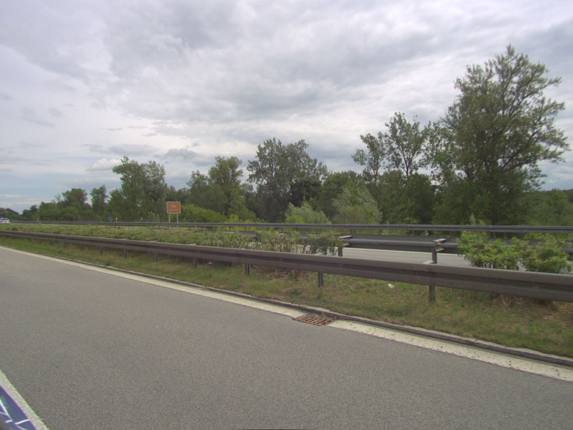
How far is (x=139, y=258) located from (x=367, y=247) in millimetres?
7198

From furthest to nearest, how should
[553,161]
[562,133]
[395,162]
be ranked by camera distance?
1. [395,162]
2. [553,161]
3. [562,133]

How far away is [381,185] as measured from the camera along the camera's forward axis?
217ft

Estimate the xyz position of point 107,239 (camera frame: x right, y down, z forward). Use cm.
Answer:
(-589, 80, 1163)

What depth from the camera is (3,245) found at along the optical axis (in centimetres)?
2008

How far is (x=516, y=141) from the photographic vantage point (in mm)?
38456

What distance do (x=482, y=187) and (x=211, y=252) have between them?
39.8m

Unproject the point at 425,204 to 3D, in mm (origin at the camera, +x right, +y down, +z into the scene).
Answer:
(19992, -1428, 52023)

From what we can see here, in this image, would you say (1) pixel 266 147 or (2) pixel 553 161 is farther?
(1) pixel 266 147

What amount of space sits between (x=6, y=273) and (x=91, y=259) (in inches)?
102

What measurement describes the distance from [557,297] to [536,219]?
4073 centimetres

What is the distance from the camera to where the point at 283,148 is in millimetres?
69339

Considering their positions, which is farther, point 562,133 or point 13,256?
point 562,133

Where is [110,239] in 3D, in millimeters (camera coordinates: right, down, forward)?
(-5720, 783, 11466)

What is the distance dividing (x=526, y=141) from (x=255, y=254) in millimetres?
41594

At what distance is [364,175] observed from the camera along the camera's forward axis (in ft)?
215

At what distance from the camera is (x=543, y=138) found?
1478 inches

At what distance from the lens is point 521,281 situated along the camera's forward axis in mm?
4405

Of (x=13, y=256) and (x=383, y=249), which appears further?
(x=13, y=256)

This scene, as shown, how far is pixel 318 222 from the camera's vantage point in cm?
2917

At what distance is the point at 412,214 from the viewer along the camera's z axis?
51122 mm

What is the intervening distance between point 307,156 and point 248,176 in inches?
490

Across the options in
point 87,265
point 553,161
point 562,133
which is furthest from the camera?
point 553,161
